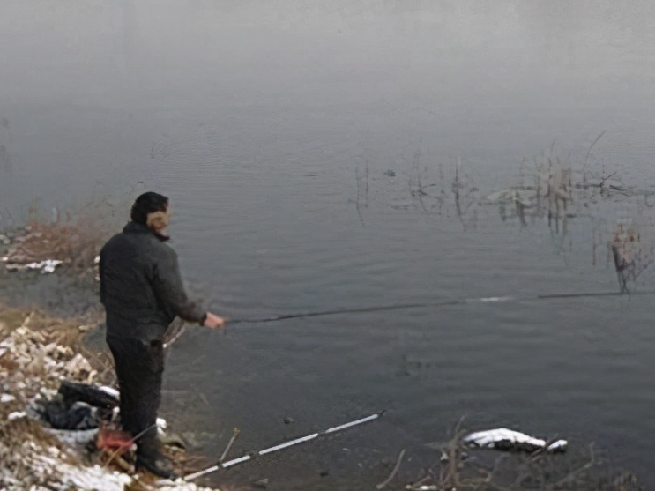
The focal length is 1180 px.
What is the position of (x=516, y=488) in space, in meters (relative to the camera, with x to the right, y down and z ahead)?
(1.48, 1.91, 9.21)

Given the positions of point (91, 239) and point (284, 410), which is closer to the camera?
point (284, 410)

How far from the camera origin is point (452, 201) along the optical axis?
16.8m

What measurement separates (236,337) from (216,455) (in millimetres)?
2679

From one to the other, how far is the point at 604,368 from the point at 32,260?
282 inches

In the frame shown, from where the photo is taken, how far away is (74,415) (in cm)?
889

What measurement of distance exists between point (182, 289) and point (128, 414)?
1.06 m

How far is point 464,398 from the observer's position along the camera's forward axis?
1090 cm

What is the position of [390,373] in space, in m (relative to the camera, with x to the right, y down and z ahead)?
(0.62, 1.24, 11.48)

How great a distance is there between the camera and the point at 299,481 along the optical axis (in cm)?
939

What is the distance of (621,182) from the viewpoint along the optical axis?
17.3 meters

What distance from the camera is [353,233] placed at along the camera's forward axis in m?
15.7

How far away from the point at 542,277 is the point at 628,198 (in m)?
3.27

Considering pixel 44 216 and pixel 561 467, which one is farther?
pixel 44 216

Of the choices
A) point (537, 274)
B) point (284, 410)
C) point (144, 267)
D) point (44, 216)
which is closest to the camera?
point (144, 267)

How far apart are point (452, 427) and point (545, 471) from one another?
1.06 m

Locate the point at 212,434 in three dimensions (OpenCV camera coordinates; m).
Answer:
(-0.98, 1.61, 10.22)

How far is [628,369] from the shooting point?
37.5 ft

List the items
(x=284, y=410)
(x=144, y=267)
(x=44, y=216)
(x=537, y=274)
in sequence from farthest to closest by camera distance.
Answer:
(x=44, y=216) → (x=537, y=274) → (x=284, y=410) → (x=144, y=267)

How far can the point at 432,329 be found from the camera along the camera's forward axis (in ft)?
41.1

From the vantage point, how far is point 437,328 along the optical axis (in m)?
12.5

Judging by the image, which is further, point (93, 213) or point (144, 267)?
point (93, 213)

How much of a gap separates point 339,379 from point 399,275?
10.3 feet
